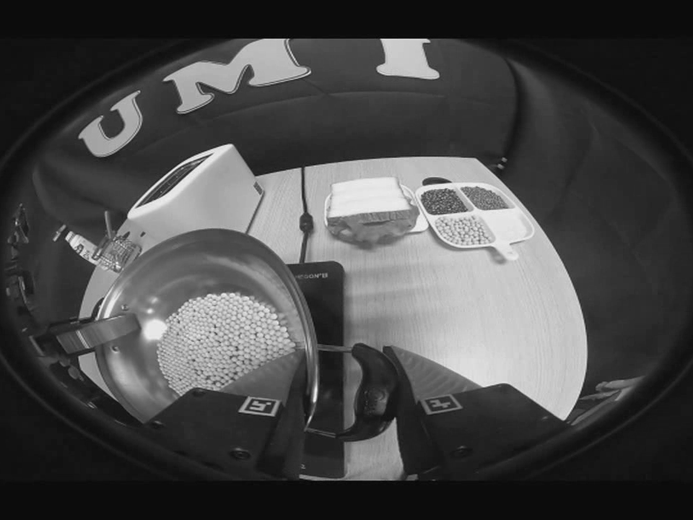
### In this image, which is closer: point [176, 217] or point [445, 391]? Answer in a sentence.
Comparing point [176, 217] and point [445, 391], the smaller distance from the camera belongs to point [445, 391].

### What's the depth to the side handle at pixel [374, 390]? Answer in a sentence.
The depth of the side handle at pixel [374, 390] is 85 mm.

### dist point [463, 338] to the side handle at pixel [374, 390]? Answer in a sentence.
Between point [463, 338] and the side handle at pixel [374, 390], the distance is 131 mm.

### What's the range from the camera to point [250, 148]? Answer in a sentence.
Measured from the camera, point [250, 148] is 489 mm away.

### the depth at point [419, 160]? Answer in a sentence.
Looking through the camera, point [419, 160] is about 367 mm away.

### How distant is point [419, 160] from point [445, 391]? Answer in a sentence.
The direct distance between point [445, 391] and point [419, 160] works out to 426 mm.

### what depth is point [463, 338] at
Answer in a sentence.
From the look of it, point [463, 338] is 172 mm from the camera.

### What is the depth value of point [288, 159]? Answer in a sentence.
The distance from the camera to point [288, 159] is 537 mm.

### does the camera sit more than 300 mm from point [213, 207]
no

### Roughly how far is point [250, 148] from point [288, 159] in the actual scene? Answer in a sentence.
Measured in 3D, the distance from point [250, 148] to point [288, 159] is 125 mm.

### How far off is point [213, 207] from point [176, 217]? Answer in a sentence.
Point [176, 217] and point [213, 207] are 54 mm apart.

